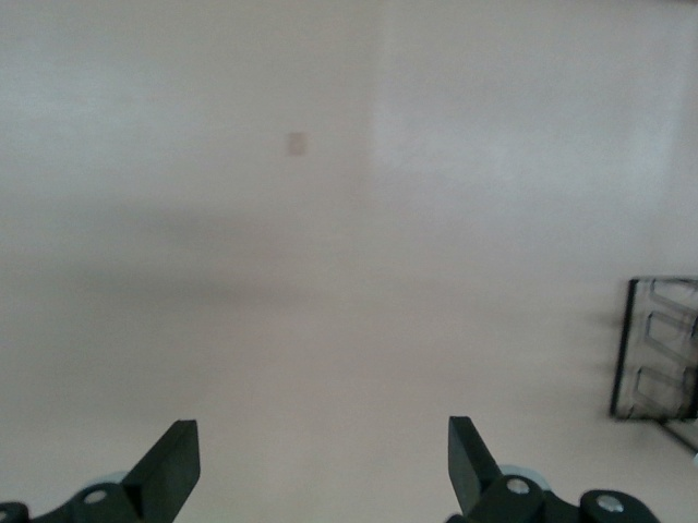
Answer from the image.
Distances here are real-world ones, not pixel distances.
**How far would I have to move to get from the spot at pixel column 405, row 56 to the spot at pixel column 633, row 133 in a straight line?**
326 mm

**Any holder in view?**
yes

